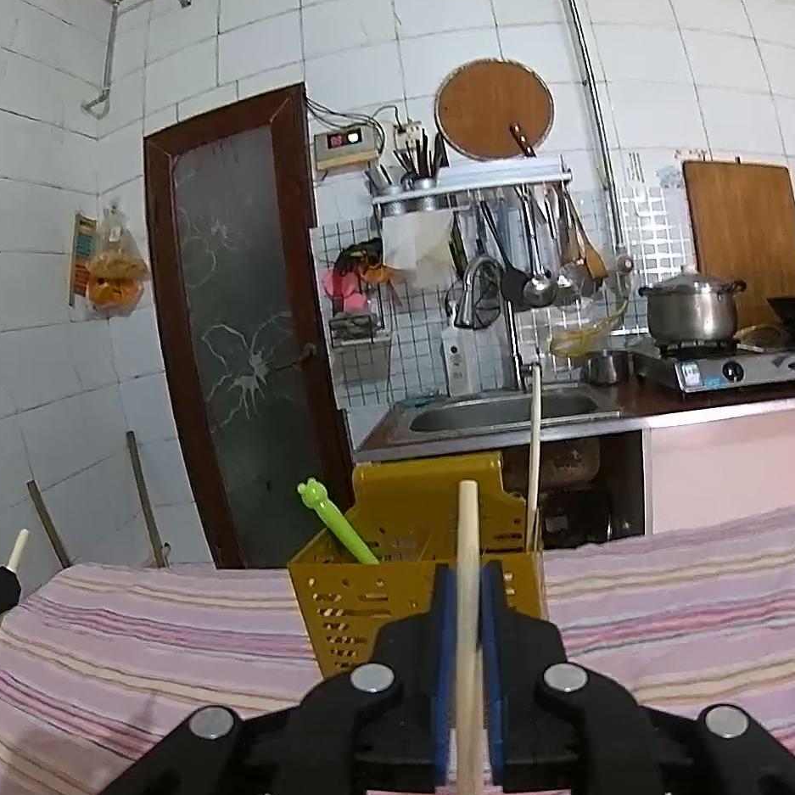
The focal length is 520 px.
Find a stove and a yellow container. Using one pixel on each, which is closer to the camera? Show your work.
Stove: pixel (681, 371), depth ≈ 111.0 cm
Yellow container: pixel (403, 512), depth ≈ 36.6 cm
Comparison: 36.6 < 111.0
Closer to the camera: yellow container
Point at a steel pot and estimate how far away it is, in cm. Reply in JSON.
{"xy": [691, 305], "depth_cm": 116.7}
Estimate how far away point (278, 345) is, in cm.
164.2
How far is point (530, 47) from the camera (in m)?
1.356
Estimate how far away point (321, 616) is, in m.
0.310
